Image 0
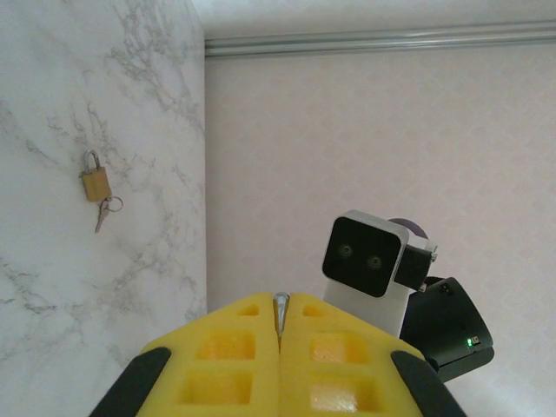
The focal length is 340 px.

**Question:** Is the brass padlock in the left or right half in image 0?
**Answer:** left

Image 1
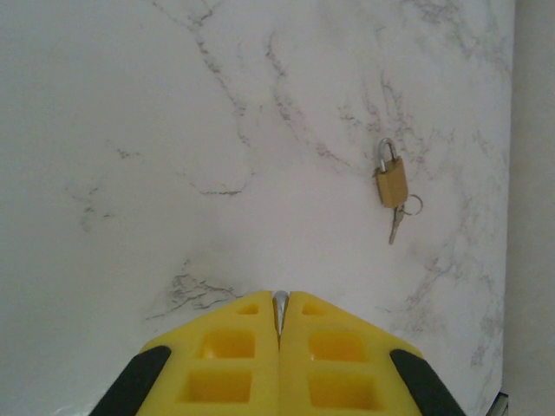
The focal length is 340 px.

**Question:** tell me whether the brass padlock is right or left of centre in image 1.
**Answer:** right

